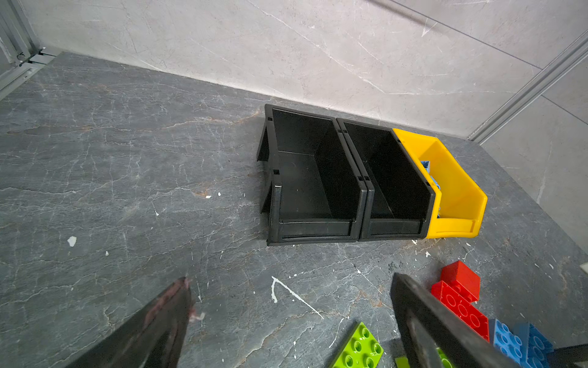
The green brick at <359, 347> stays still: does the gripper need to go right to line up with it?
A) No
B) Yes
B
Can you tell me whether the black bins at <313, 229> is more than 200 mm from the gripper's fingertips in a straight line?
A) Yes
B) No
B
Using the black bins at <313, 229> as the anchor, which vertical direction in the image is the green brick at <359, 347>? Select up or down.
A) down
B) up
A
